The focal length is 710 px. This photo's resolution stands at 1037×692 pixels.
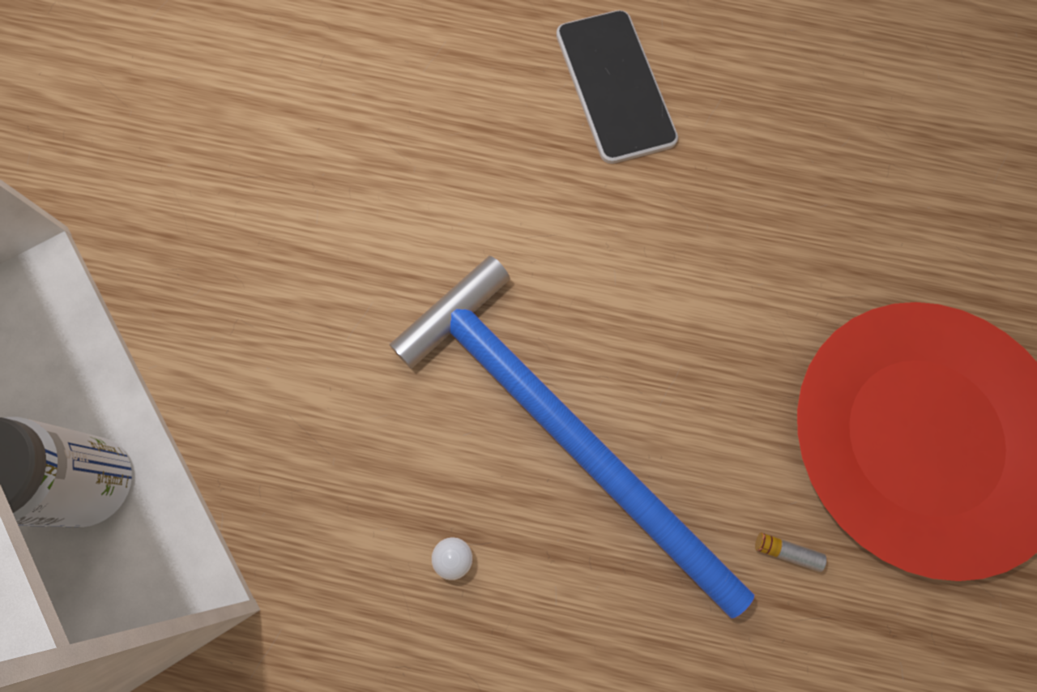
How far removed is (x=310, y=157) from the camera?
2.055ft

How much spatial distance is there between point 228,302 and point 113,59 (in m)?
0.268

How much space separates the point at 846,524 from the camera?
0.537m

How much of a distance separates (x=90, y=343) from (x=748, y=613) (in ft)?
1.833

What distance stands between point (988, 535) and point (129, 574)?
65.0 centimetres

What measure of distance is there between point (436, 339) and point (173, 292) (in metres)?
0.228

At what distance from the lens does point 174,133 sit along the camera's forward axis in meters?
0.630

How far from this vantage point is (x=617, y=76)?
0.644 metres

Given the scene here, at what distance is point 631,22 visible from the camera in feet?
2.166

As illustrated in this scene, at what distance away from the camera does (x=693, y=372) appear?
58.1cm

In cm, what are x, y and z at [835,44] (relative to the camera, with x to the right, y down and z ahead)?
(30.0, -28.5, 66.7)

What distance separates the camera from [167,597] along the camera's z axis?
0.520 metres

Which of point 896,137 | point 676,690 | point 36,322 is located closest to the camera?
point 676,690

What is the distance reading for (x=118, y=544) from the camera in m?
0.529

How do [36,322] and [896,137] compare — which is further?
[896,137]

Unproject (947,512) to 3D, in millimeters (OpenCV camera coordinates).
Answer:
(335, 130, 552)
